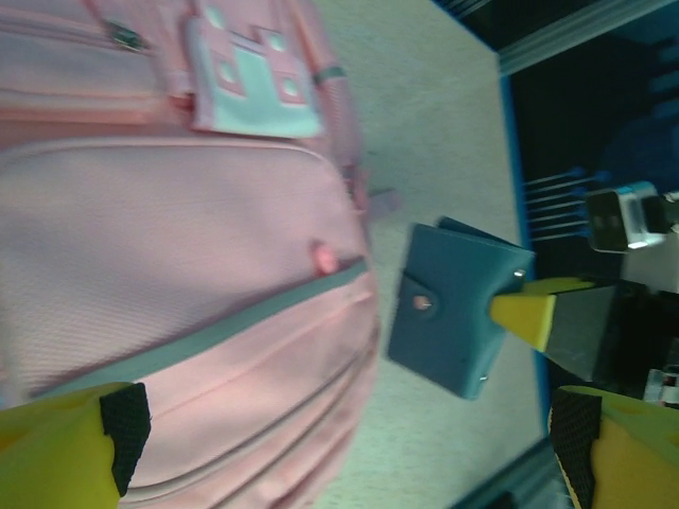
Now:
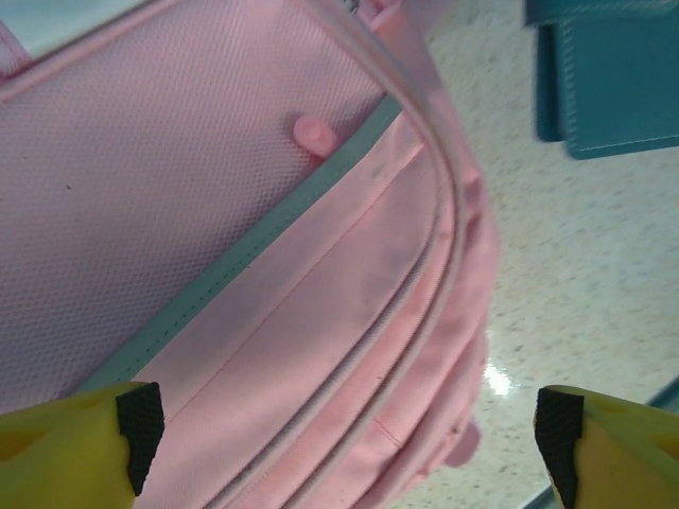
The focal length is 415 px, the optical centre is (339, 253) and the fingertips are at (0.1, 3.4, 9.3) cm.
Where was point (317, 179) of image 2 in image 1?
[319, 284]
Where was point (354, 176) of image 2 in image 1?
[338, 292]
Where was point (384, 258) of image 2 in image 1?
[338, 347]
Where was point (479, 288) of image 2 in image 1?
[362, 396]
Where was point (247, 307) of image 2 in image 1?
[264, 342]
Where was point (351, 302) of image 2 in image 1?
[317, 365]
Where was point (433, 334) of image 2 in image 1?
[335, 415]
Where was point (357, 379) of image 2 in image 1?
[296, 422]
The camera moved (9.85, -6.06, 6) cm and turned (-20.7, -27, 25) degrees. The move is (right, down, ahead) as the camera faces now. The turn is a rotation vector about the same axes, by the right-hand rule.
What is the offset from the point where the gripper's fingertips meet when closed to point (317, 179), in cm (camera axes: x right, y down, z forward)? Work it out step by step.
Match in image 1: (319, 284)
Lens distortion: small
With the camera's turn undone = (319, 284) rotated by (20.7, 27, -25) degrees = (506, 87)
Shift in x = 506 − 317 = 189 px
Pixels from centre = 506 − 339 = 167 px
Depth = (focal length × move right − pixels from centre × move ahead) / shift = (415 × 9.85 − 167 × 6) / 189 = (4087.75 − 1002) / 189 = 3085.75 / 189 = 16.3 cm
Right of the camera = (x − centre x) × depth / focal length = (317 − 339) × 16.3 / 415 = -0.9 cm
Down from the camera = (y − centre y) × depth / focal length = (179 − 253) × 16.3 / 415 = -2.9 cm
From the fingertips = (right, down, depth) − fingertips = (-0.9, -2.9, 16.3) − (0.1, 3.4, 9.3) = (-1.0, -6.3, 7.0) cm
Would the fingertips close on that exact spot? no
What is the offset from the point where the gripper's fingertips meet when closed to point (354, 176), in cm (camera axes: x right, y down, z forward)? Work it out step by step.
Match in image 1: (338, 292)
Lens distortion: small
With the camera's turn undone = (338, 292) rotated by (20.7, 27, -25) degrees = (532, 84)
Shift in x = 532 − 354 = 178 px
Pixels from centre = 532 − 339 = 193 px
Depth = (focal length × move right − pixels from centre × move ahead) / shift = (415 × 9.85 − 193 × 6) / 178 = (4087.75 − 1158) / 178 = 2929.75 / 178 = 16.5 cm
Right of the camera = (x − centre x) × depth / focal length = (354 − 339) × 16.5 / 415 = 0.6 cm
Down from the camera = (y − centre y) × depth / focal length = (176 − 253) × 16.5 / 415 = -3.1 cm
From the fingertips = (right, down, depth) − fingertips = (0.6, -3.1, 16.5) − (0.1, 3.4, 9.3) = (0.5, -6.5, 7.2) cm
Would the fingertips close on that exact spot? no
